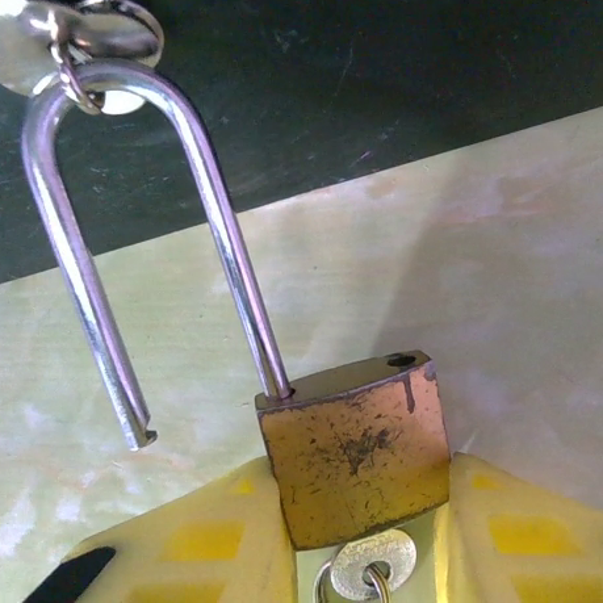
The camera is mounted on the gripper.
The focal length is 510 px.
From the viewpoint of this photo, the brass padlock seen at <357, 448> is eight centimetres away.
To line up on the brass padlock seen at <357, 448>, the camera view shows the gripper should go up.
